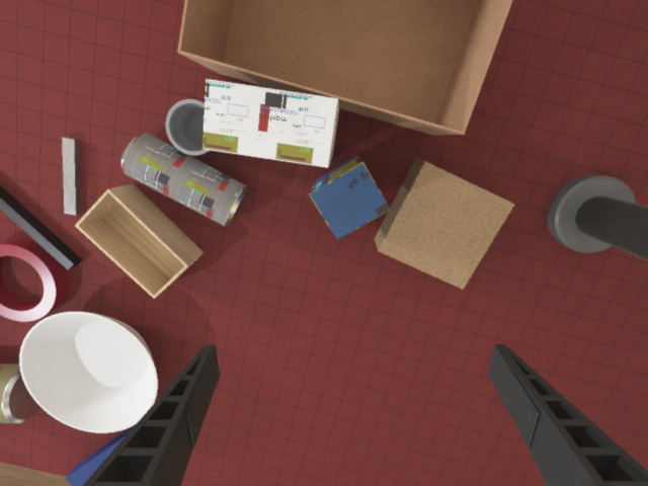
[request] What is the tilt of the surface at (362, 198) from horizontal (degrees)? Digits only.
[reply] 0
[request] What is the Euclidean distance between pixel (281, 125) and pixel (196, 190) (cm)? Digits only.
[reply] 15.5
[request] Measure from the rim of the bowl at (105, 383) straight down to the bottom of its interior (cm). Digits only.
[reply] 4.7
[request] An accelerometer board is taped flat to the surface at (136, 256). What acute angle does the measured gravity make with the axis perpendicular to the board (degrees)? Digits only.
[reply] 90
